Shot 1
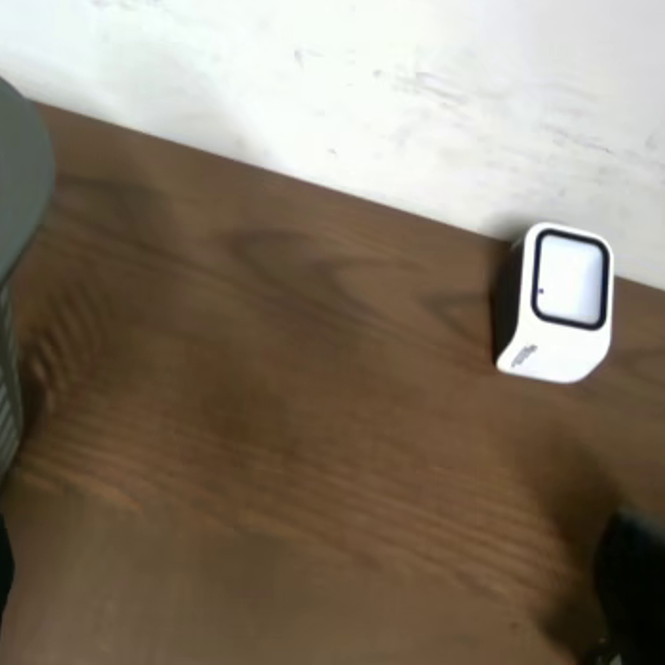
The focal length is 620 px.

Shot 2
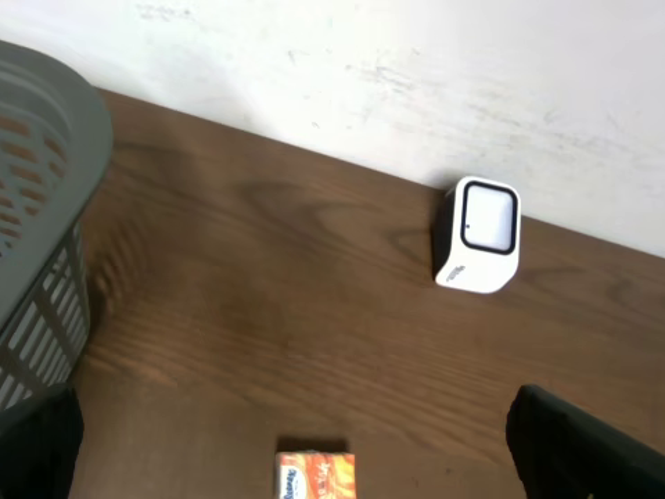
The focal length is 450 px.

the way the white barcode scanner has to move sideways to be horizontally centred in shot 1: left.
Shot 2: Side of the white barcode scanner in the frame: right.
